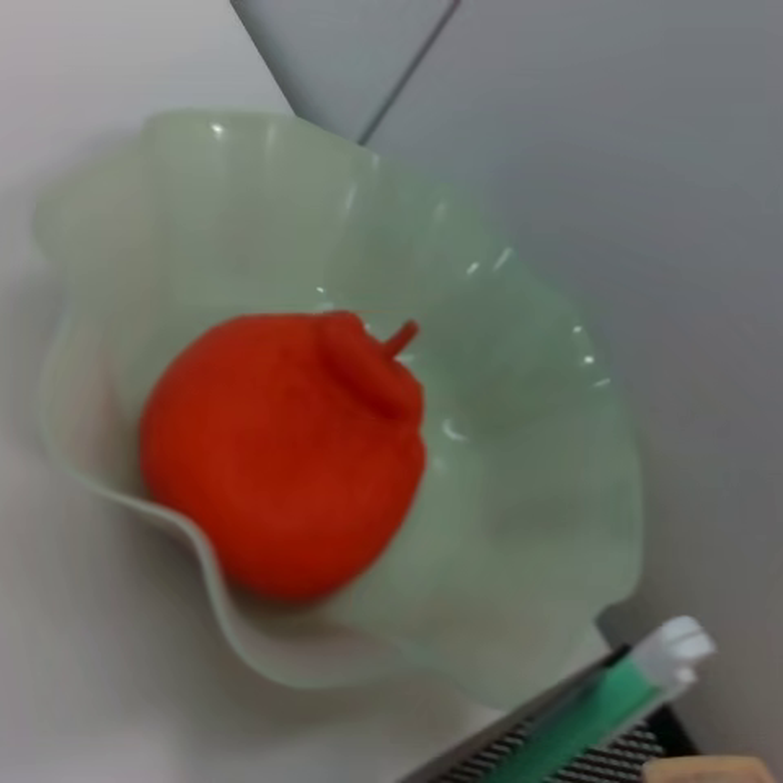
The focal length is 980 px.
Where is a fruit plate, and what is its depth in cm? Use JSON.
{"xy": [222, 216], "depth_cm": 35.0}
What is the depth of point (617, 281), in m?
0.38
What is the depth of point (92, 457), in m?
0.27
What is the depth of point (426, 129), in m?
0.43
